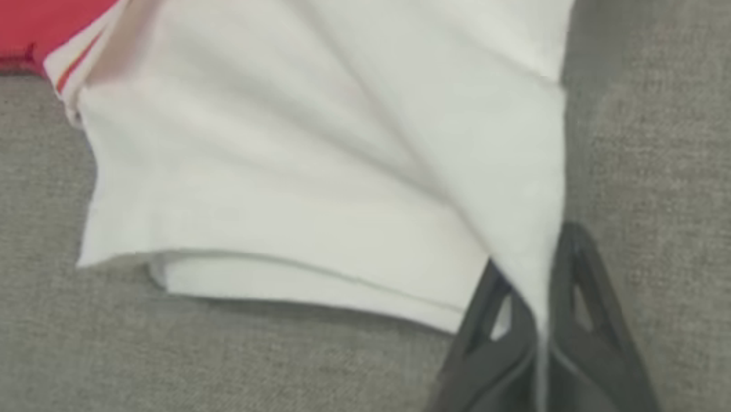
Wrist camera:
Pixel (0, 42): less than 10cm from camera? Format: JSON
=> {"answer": false}
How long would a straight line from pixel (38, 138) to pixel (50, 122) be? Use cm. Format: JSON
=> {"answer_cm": 0.5}
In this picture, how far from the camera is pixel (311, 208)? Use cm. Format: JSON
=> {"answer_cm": 14.0}
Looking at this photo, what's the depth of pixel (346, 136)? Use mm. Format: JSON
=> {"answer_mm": 138}
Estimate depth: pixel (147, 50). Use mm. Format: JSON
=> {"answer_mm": 170}
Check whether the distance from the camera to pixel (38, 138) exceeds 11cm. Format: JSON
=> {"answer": true}
